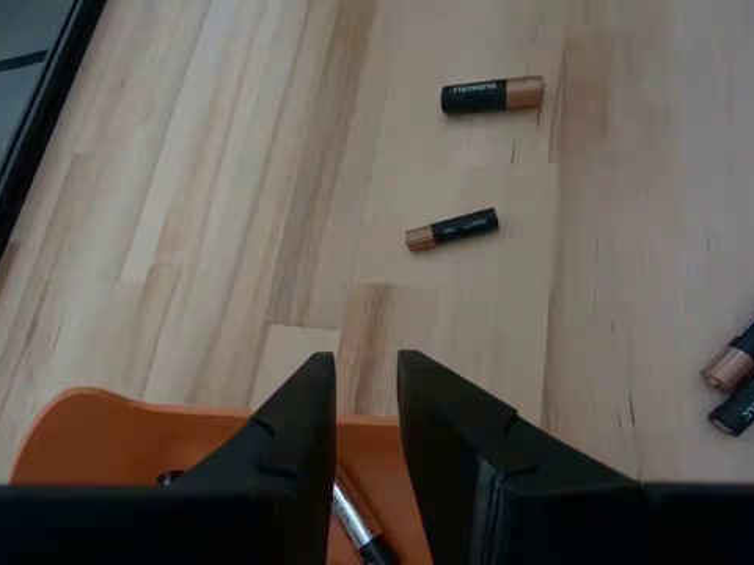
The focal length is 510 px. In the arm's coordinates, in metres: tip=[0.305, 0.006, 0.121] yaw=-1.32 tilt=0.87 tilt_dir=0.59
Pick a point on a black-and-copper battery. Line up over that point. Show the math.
Black-and-copper battery: at (746, 352)
Spot straight below the gripper: (445, 453)
Offset right in the image ≈ 0.109 m
Offset up in the image ≈ 0.027 m
Image right, in the arm's axes = (cos(yaw), sin(yaw)) = (cos(-1.32), sin(-1.32)) = (0.248, -0.969)
Image up, in the arm's axes = (-sin(yaw), cos(yaw)) = (0.969, 0.248)
Move = offset right × image right + offset up × image up = 0.109 × (0.248, -0.969) + 0.027 × (0.969, 0.248) = (0.053, -0.099) m
Target = tip + move = (0.305, 0.006) + (0.053, -0.099) = (0.358, -0.093) m
Distance to move = √(0.053² + (-0.099)²) = 0.112 m
Lined up before the move (within 0.02 m)? 0.112 ≥ 0.02, so no
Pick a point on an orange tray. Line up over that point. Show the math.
Orange tray: at (106, 440)
Spot straight below the gripper: (445, 453)
Offset right in the image ≈ -0.139 m
Offset up in the image ≈ 0.007 m
Image right, in the arm's axes = (cos(yaw), sin(yaw)) = (cos(-1.32), sin(-1.32)) = (0.248, -0.969)
Image up, in the arm's axes = (-sin(yaw), cos(yaw)) = (0.969, 0.248)
Move = offset right × image right + offset up × image up = -0.139 × (0.248, -0.969) + 0.007 × (0.969, 0.248) = (-0.028, 0.136) m
Target = tip + move = (0.305, 0.006) + (-0.028, 0.136) = (0.277, 0.142) m
Distance to move = √((-0.028)² + 0.136²) = 0.139 m
Lined up before the move (within 0.02 m)? 0.139 ≥ 0.02, so no
